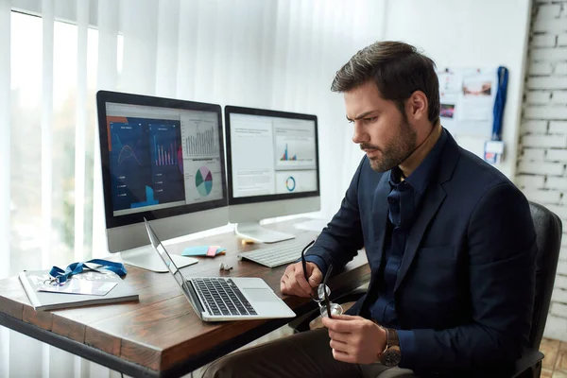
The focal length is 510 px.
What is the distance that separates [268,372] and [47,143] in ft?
3.22

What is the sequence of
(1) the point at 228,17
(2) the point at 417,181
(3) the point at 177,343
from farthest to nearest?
1. (1) the point at 228,17
2. (2) the point at 417,181
3. (3) the point at 177,343

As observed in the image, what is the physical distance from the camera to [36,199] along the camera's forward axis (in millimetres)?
1629

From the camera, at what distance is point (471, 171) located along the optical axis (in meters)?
1.28

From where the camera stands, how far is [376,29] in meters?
3.44

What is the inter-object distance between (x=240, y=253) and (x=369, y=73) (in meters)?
0.75

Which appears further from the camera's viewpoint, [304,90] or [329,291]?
[304,90]

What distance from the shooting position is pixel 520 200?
1194 mm

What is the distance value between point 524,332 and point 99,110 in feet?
3.93

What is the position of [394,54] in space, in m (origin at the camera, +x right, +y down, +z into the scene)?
(0.29, -0.35, 1.33)

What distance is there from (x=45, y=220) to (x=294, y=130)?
1025 millimetres

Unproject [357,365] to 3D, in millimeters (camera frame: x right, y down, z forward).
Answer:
(214, 509, 1475)

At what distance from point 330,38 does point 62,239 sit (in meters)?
1.99

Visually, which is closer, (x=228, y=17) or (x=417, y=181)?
(x=417, y=181)

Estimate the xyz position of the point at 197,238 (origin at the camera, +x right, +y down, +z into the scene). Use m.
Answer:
(-0.36, 0.20, 2.10)

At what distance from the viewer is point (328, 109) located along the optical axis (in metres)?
3.12

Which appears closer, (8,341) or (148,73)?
(8,341)

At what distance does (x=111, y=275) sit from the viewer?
55.1 inches

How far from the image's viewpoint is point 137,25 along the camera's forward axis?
1836 mm

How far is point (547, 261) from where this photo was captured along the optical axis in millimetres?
1335

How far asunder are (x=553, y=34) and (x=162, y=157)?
104 inches

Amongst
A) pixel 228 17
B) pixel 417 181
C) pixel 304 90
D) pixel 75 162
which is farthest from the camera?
pixel 304 90

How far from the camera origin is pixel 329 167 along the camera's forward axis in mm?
3186
